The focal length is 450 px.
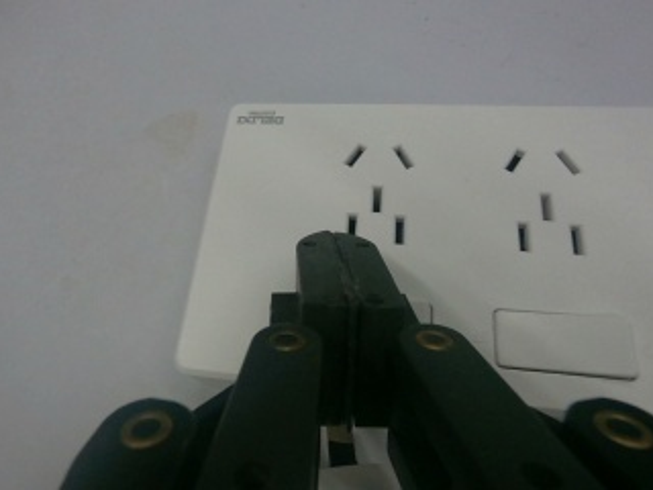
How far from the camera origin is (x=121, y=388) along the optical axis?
13.1 centimetres

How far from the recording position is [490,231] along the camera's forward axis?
4.67 inches

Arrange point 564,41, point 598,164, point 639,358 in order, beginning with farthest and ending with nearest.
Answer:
point 564,41, point 598,164, point 639,358

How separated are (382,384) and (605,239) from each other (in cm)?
7.6

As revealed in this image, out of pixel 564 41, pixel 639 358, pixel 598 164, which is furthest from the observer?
pixel 564 41

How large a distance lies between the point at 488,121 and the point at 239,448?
0.116 m

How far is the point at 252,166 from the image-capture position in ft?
0.431

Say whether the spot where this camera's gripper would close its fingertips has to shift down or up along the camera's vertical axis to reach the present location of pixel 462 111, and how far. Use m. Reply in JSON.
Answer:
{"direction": "up", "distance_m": 0.046}

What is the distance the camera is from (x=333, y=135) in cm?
13.4

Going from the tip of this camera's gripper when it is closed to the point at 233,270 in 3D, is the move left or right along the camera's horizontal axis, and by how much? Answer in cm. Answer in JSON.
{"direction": "left", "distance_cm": 2.5}

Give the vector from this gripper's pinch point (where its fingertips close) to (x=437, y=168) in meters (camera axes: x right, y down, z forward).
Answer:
(0.031, -0.028, 0.014)

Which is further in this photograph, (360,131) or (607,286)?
(360,131)

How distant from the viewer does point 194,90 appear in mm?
177

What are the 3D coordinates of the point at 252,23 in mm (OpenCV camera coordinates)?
(-33, -97, 190)

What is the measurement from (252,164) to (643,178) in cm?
10.6

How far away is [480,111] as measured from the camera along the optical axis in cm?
13.4

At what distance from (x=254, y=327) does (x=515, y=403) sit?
0.222ft

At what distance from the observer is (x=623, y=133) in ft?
0.419

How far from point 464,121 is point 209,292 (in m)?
0.088

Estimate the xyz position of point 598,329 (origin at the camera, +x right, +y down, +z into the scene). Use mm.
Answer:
(62, 20, 107)

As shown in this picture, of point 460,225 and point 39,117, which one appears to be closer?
point 460,225

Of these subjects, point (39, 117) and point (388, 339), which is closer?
point (388, 339)

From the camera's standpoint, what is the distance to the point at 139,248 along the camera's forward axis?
0.150 m

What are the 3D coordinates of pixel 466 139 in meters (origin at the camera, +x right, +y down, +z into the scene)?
(0.040, -0.030, 0.130)

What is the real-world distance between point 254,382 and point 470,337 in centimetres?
6.4

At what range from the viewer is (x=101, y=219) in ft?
0.510

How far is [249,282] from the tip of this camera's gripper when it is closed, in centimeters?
2.1
